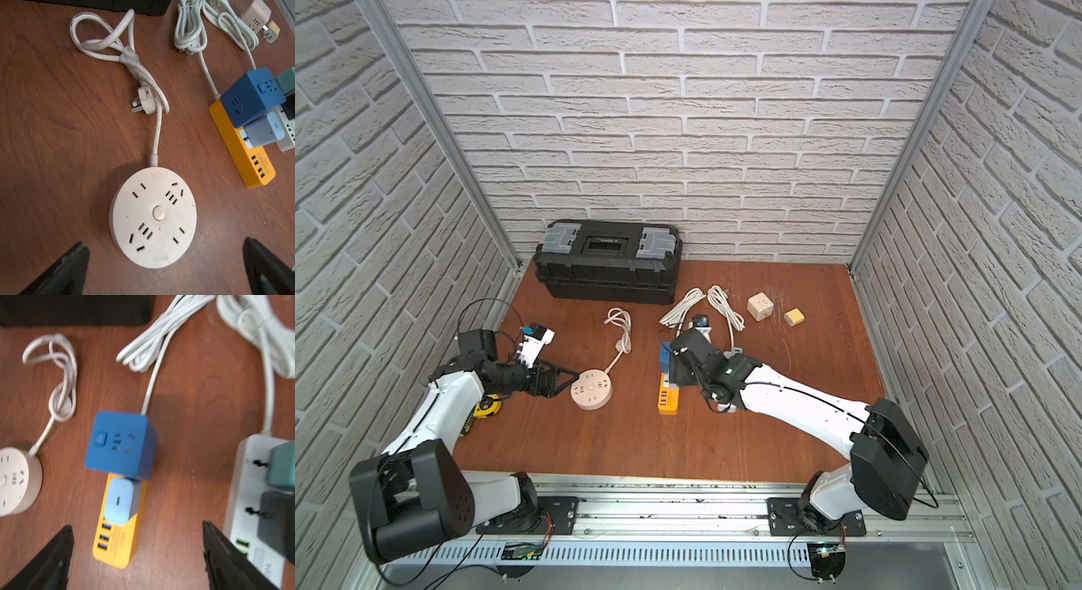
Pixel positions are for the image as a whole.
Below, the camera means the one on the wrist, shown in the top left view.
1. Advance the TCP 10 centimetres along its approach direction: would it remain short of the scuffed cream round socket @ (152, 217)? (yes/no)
no
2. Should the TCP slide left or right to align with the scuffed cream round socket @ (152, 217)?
left
